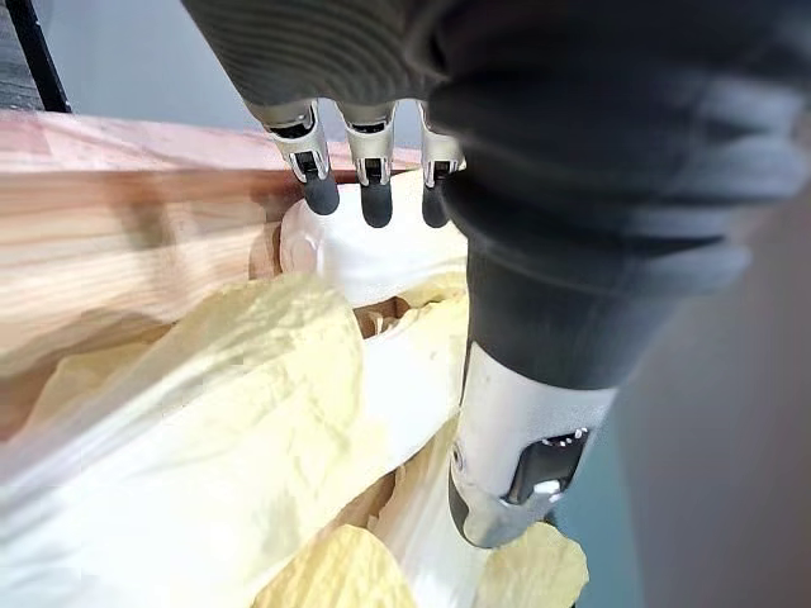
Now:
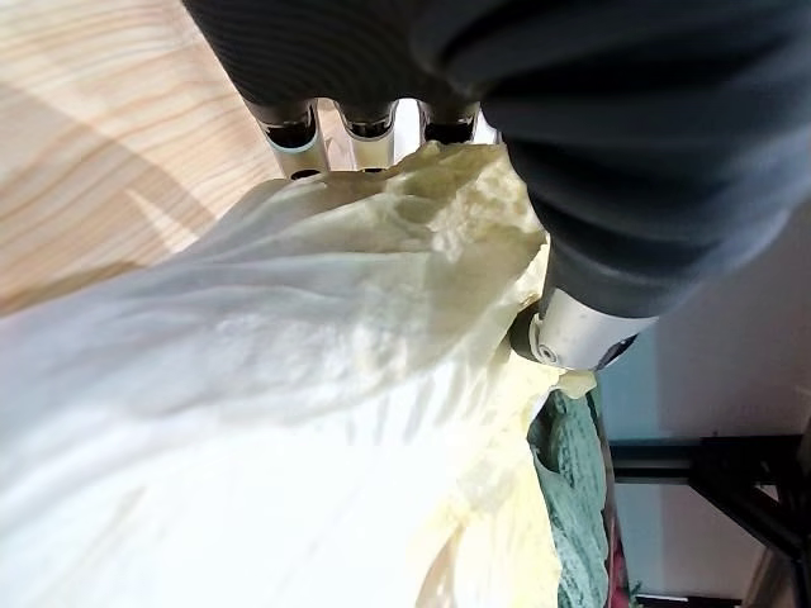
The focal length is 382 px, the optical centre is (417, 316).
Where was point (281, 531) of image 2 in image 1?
out of view
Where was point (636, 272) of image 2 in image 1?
on the gripper
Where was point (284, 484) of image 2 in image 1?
out of view
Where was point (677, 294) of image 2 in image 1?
on the gripper
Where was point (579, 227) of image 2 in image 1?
on the gripper
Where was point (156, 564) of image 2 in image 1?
out of view
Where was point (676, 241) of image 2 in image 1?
on the gripper
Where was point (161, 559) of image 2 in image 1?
out of view
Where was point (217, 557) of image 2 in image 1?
out of view
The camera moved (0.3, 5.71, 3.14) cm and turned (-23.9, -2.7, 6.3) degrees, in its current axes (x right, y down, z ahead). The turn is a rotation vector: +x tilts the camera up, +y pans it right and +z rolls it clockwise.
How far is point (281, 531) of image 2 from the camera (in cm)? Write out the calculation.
In image 1: out of view, so can't triangulate
Estimated depth ≈ 12.5 cm
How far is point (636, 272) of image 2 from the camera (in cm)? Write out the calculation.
In image 1: it moves with the camera, so can't triangulate
Estimated depth ≈ 6.8 cm
